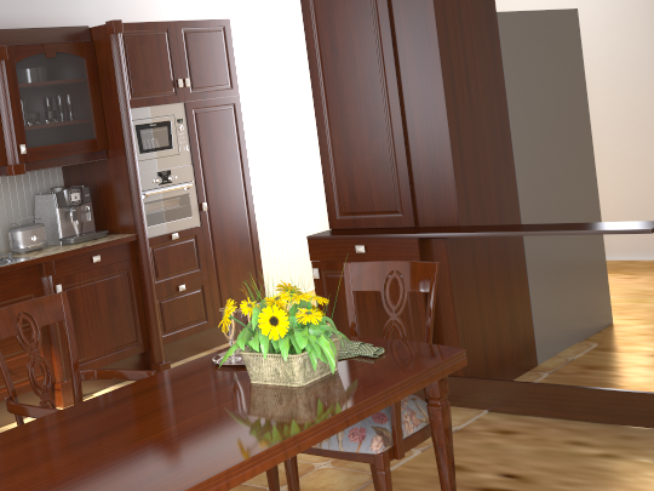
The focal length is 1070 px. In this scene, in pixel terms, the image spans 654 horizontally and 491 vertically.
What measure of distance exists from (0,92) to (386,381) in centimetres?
361

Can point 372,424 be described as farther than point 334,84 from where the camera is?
No

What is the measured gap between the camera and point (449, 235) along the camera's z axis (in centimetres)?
469

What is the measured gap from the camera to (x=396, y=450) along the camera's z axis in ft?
9.58

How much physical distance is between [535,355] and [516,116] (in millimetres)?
1180

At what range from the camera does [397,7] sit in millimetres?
4854

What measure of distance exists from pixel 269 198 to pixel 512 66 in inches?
118

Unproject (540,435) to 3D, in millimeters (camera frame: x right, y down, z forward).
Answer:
(854, 758, 4441)

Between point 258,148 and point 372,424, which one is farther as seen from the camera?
point 258,148

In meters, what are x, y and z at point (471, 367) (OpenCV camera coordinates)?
(0.65, 0.55, 4.93)

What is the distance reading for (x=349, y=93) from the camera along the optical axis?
16.7 feet

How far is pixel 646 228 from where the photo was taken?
4.17m

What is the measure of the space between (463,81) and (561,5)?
3.35 metres

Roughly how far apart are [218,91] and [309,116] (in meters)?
1.73

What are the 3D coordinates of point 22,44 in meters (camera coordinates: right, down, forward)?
(-1.65, -1.09, 5.66)

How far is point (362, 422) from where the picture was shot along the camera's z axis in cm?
294

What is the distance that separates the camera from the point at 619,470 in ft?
13.1

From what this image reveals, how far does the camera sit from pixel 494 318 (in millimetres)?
5102

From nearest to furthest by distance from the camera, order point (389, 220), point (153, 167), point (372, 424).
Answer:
point (372, 424)
point (389, 220)
point (153, 167)

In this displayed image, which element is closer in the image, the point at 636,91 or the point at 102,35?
the point at 102,35

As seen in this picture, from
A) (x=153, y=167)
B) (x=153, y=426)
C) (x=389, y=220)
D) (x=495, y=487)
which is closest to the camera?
(x=153, y=426)

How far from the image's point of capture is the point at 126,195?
610 cm

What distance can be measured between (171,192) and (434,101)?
2105mm
